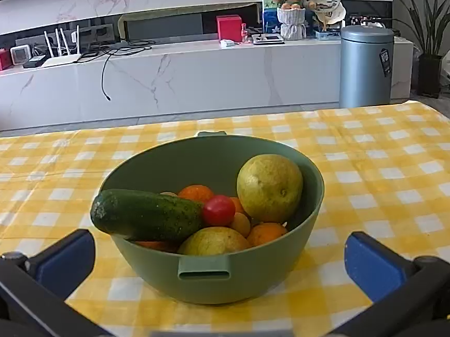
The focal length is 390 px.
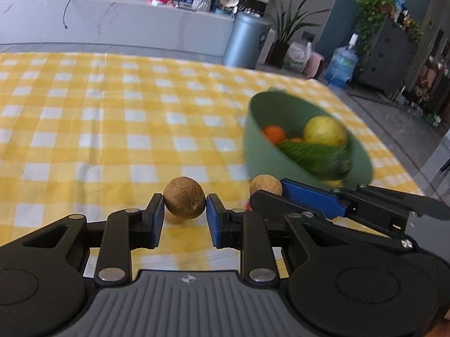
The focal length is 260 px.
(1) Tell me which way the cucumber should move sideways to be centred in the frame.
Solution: left
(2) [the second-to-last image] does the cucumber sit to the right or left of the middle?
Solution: left
